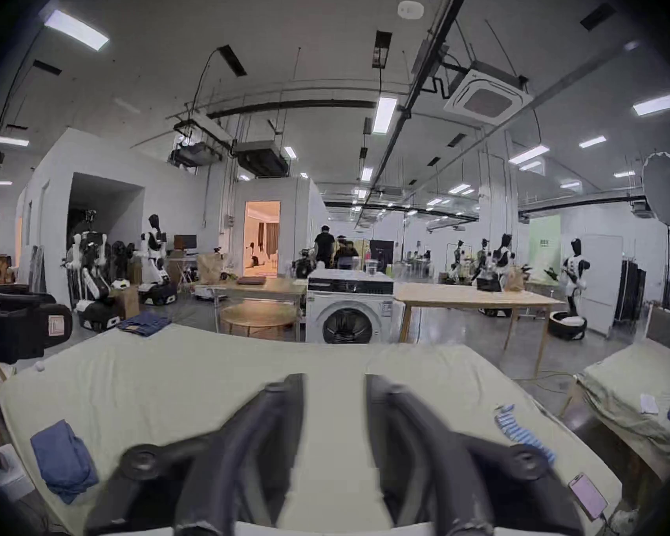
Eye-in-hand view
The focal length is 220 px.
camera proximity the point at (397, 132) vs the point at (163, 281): the point at (163, 281)
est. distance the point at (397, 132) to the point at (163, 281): 531 cm
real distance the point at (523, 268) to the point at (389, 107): 366 cm
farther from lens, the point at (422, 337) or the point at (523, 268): the point at (523, 268)
